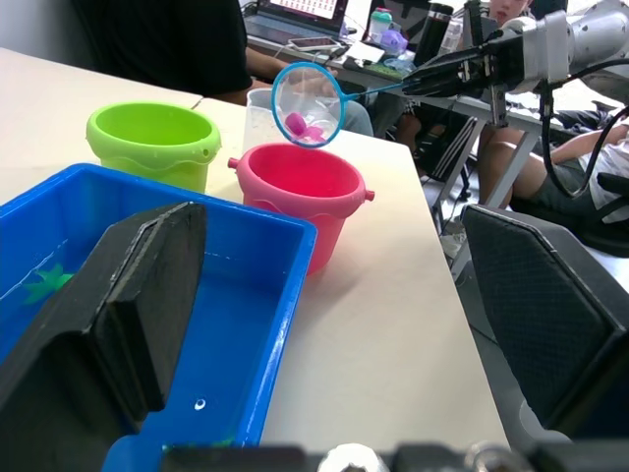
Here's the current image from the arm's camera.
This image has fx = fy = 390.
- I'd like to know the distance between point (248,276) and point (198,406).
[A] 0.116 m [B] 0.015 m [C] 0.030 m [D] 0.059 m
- A
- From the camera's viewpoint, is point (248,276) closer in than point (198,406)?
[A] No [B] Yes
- A
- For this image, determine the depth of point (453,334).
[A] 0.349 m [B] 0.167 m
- A
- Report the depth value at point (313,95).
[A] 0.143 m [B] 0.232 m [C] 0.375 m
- C
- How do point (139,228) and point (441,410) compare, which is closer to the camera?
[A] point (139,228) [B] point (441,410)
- A
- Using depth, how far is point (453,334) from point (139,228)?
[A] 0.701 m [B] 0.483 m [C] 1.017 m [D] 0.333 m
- D
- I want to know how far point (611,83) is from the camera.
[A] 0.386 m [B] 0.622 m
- A
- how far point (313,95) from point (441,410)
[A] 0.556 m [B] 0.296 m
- B
